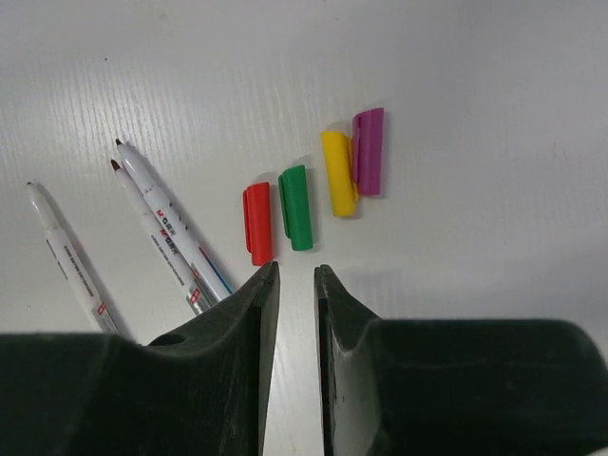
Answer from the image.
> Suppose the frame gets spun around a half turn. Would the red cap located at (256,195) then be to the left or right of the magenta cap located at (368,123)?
right
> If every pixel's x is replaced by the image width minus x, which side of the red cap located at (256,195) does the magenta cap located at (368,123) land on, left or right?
left
